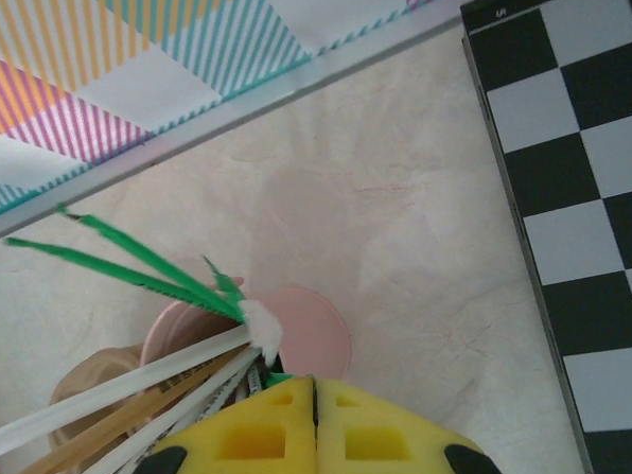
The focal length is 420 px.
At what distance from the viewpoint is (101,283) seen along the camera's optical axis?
405mm

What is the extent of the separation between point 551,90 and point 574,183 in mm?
56

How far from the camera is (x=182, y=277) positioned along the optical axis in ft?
0.621

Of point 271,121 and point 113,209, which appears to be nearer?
point 271,121

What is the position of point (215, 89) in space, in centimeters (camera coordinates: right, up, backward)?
(-9.0, 13.2, -37.4)

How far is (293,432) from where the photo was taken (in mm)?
66

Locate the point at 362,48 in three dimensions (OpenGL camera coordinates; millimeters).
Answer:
(38, 155, -344)

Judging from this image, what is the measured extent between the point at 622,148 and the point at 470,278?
11.4cm

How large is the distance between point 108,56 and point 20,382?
0.355 m

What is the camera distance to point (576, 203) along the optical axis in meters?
0.233

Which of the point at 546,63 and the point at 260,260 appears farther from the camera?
the point at 260,260

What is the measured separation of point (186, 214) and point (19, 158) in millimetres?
184

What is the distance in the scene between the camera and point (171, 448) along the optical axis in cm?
6.2

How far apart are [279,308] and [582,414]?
0.206m

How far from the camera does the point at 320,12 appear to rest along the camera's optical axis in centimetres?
31.7

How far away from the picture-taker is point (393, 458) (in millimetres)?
71

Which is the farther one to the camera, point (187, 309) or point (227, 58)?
point (227, 58)

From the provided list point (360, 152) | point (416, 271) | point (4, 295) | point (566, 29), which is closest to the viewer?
point (566, 29)

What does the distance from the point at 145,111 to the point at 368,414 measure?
0.379m

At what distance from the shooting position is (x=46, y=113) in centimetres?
34.7

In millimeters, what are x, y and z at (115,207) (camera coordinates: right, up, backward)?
(-199, 29, -407)

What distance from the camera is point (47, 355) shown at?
1.386 feet

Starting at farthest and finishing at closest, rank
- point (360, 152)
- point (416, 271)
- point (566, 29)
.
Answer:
point (360, 152) > point (416, 271) > point (566, 29)
